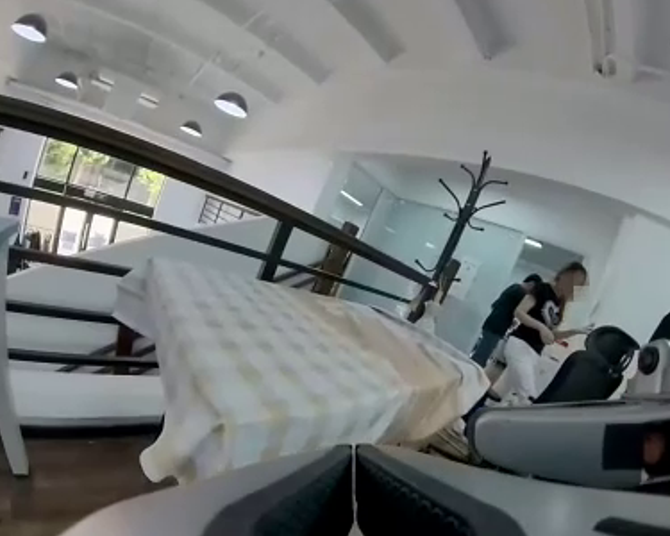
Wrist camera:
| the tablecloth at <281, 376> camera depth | 0.4 meters |
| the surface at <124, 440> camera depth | 0.7 meters |
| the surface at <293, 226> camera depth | 1.1 meters |
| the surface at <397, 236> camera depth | 4.7 meters |
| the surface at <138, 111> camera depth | 4.4 meters |
